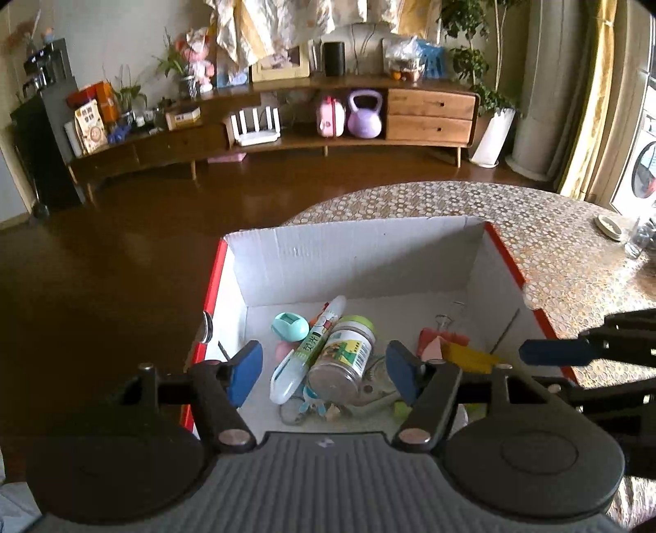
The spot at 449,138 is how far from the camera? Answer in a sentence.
The depth is 147 centimetres.
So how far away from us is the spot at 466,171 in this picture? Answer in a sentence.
I'd estimate 159 centimetres.
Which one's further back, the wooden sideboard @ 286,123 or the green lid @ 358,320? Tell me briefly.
Looks like the wooden sideboard.
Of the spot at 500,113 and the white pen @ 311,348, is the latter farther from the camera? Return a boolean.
False
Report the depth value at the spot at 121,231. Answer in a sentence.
It's about 137 centimetres away.
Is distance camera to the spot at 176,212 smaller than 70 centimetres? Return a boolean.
False
